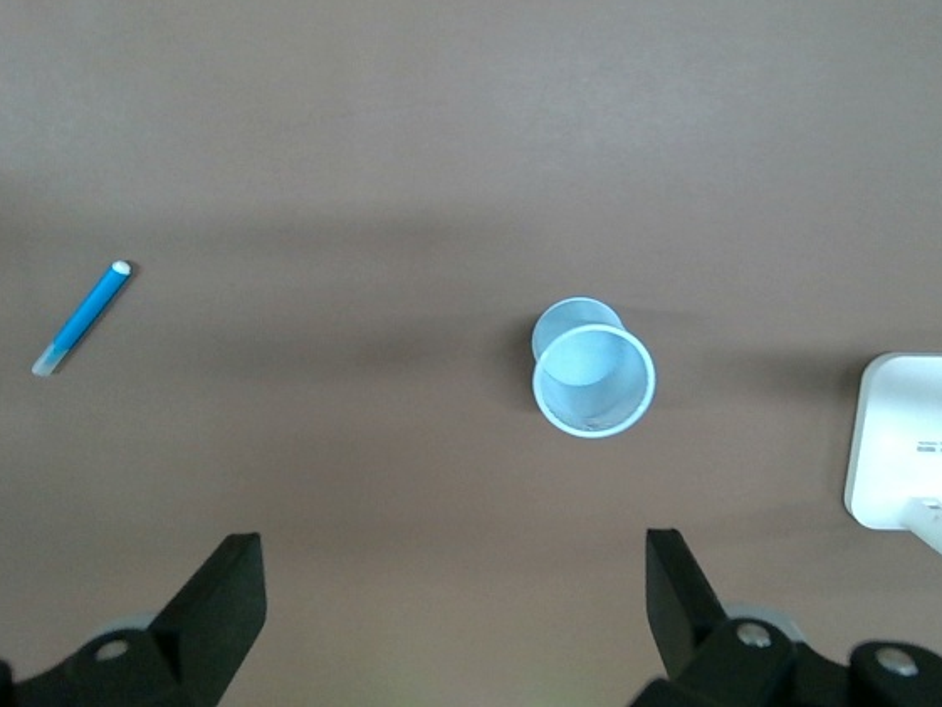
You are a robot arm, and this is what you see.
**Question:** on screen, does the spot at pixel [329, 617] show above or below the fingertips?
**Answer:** below

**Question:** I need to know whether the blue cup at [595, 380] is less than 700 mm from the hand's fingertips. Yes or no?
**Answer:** yes

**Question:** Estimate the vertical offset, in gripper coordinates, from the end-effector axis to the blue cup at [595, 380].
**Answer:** 53 mm down

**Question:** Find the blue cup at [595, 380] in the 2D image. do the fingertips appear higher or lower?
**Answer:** lower

